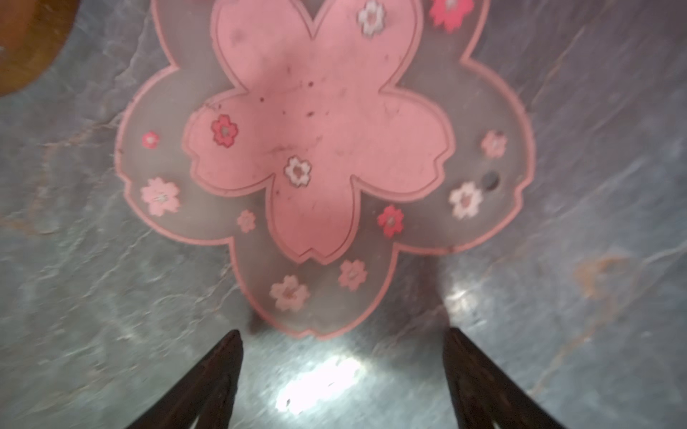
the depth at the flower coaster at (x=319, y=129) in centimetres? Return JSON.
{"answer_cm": 9.2}

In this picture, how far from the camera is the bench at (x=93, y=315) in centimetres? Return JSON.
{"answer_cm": 10.9}

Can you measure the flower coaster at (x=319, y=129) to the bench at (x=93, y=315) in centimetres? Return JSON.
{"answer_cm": 12.8}

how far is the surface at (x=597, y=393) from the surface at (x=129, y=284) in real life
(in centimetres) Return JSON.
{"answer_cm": 19.6}

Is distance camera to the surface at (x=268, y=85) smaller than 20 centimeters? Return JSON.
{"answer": true}

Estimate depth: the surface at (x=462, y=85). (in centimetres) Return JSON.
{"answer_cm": 8.6}

